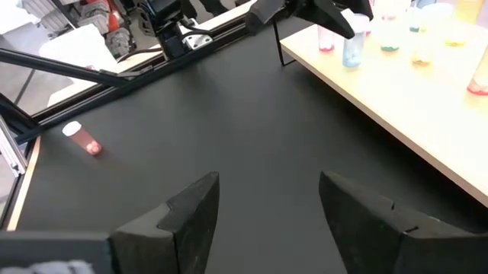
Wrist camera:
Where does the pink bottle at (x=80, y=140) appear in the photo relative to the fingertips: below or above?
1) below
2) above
2)
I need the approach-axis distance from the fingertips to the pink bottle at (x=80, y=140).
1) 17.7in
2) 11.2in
2)
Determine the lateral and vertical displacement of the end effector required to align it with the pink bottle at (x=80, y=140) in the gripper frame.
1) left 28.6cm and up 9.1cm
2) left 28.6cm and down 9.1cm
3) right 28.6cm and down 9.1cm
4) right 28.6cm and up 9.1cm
2)
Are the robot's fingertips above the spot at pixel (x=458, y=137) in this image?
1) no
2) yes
1)
